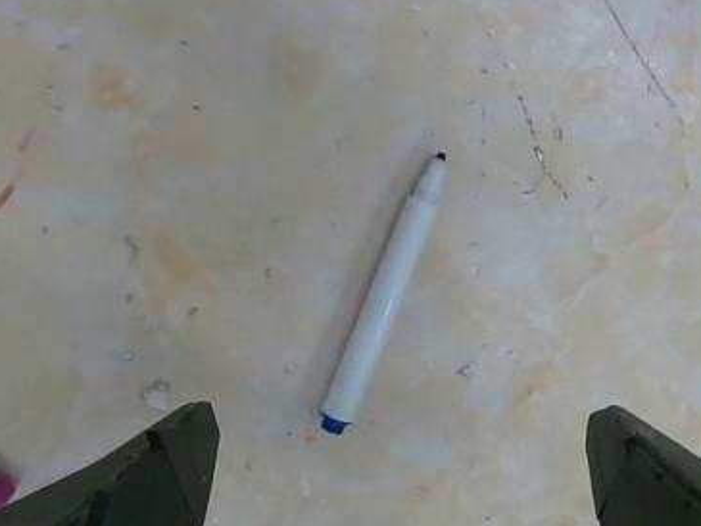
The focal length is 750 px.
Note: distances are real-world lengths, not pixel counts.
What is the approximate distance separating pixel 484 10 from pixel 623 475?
0.14 m

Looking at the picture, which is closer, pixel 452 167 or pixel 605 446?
pixel 605 446

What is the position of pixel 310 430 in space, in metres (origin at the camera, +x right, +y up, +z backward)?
(-0.012, -0.050, -0.222)

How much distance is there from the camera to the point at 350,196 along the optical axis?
0.702ft

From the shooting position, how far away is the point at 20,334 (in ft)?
0.70

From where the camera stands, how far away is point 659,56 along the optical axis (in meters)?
0.21

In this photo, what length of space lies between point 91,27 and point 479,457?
0.533 feet

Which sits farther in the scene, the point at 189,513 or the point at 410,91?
the point at 410,91

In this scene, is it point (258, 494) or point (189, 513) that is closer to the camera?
point (189, 513)

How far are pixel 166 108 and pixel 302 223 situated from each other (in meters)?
0.05

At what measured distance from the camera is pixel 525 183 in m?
0.22

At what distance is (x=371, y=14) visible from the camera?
20.8 cm

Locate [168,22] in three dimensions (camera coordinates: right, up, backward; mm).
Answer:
(-47, 62, -205)

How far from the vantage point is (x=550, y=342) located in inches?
8.77

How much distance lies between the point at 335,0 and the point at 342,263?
71 mm

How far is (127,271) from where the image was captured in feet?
0.70

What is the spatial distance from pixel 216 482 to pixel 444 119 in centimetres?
12.5

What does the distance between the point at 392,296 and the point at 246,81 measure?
0.07 metres

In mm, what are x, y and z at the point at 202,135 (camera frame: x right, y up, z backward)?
(-40, 34, -209)

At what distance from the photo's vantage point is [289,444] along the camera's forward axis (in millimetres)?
222

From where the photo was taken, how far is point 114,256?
0.695 ft
